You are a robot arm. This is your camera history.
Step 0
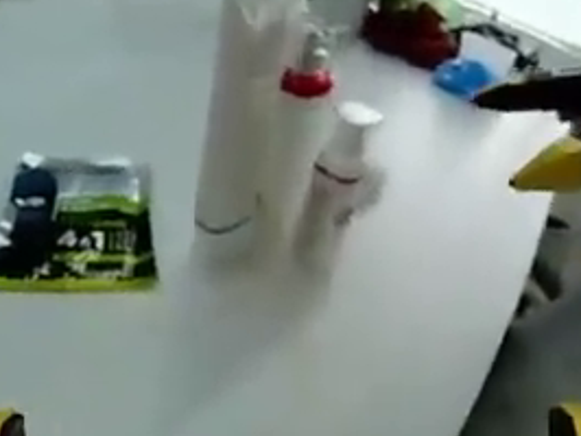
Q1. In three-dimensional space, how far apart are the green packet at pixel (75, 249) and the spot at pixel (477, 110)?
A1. 76.2 centimetres

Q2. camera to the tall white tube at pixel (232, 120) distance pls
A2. 25.1 centimetres

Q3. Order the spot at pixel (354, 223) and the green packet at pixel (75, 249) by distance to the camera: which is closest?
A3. the green packet at pixel (75, 249)

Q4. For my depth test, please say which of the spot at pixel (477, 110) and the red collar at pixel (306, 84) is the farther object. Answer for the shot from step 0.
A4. the spot at pixel (477, 110)

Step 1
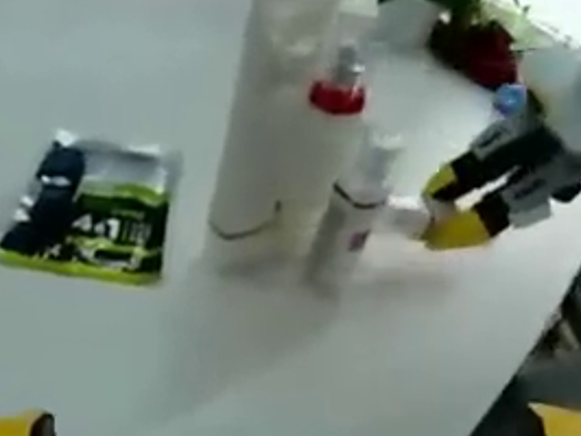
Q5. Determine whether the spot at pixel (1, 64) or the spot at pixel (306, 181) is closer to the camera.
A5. the spot at pixel (306, 181)

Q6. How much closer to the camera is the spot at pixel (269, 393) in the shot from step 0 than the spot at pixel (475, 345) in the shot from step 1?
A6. 7.8 centimetres

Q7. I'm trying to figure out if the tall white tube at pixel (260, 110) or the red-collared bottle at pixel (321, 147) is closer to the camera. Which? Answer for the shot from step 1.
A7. the tall white tube

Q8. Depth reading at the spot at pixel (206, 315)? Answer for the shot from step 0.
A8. 27.5 centimetres

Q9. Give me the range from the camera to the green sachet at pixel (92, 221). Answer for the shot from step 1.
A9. 30.9 centimetres

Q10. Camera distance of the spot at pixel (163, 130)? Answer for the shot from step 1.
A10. 43.2 centimetres

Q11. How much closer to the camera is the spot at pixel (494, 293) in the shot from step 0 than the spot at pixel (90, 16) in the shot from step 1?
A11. 29.5 centimetres

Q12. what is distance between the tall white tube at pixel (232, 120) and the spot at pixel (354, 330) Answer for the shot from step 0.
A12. 15.3 centimetres

